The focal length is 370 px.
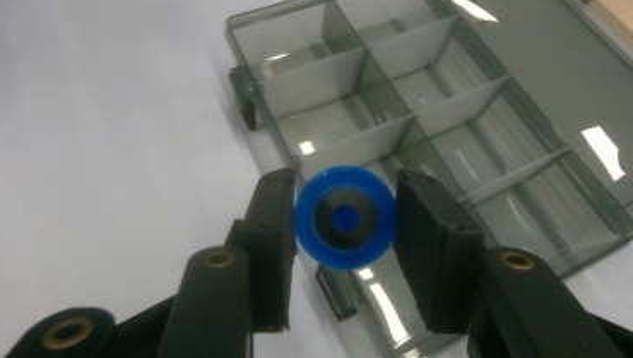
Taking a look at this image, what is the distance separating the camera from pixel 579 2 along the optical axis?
0.929 feet

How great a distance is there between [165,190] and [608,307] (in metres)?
0.246

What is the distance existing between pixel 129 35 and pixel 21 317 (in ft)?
0.594

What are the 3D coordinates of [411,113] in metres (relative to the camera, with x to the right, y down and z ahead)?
(0.048, -0.033, 0.188)

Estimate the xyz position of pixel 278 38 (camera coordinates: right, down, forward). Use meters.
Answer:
(-0.024, -0.088, 0.231)

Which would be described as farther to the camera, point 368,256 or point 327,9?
point 327,9

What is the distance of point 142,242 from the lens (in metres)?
0.193

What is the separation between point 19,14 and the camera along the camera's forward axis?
250 millimetres

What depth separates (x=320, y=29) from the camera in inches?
9.58

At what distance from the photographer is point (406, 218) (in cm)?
8.6

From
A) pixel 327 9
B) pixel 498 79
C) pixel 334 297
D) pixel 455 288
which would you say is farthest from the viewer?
pixel 327 9

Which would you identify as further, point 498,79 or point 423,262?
point 498,79

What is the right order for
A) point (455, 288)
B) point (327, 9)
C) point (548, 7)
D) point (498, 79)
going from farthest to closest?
1. point (548, 7)
2. point (327, 9)
3. point (498, 79)
4. point (455, 288)

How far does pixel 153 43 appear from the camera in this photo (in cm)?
24.8

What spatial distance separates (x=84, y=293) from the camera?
0.594ft

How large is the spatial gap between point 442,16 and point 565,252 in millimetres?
156

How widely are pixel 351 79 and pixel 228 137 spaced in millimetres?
82

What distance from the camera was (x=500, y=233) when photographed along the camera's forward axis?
0.685ft

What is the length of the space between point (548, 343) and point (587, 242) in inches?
7.80

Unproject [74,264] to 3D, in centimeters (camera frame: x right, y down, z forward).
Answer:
(-12.3, 4.4, 18.7)

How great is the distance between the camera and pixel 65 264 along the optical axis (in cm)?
18.6

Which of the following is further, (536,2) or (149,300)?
(536,2)

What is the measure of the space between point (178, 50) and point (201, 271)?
223 mm
